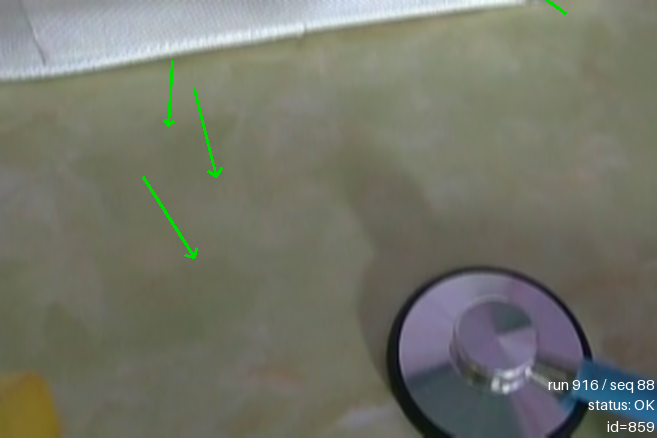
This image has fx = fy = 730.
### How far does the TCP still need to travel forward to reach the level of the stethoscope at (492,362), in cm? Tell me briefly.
4.9 cm in the pointing direction.

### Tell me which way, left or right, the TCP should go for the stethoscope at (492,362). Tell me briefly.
Right.

